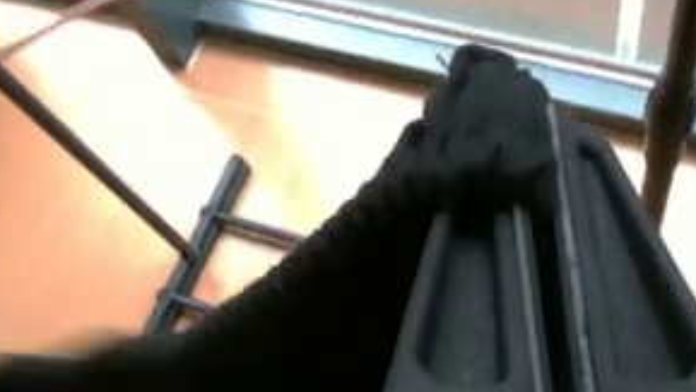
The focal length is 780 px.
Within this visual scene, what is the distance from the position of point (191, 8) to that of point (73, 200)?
16.23 inches

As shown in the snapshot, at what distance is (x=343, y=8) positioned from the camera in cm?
145.6

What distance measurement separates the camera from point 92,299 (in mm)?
1390

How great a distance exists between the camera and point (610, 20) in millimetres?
1181

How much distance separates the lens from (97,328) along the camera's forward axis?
4.495 ft

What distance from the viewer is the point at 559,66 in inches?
51.37

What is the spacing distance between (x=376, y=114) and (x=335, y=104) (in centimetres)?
8.2

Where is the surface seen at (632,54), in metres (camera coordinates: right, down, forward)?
(0.473, -0.236, 1.233)

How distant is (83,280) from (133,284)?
9.4cm

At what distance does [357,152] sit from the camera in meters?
1.39

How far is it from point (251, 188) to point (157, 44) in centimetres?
34.2

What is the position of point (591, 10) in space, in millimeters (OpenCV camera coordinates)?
(386, -294, 1183)

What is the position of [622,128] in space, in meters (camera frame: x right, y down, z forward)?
(0.468, -0.115, 1.269)

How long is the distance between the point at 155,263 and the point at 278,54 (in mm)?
450

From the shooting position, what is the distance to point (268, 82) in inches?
59.15

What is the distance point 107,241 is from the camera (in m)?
1.43

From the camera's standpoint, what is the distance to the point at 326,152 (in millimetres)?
1405
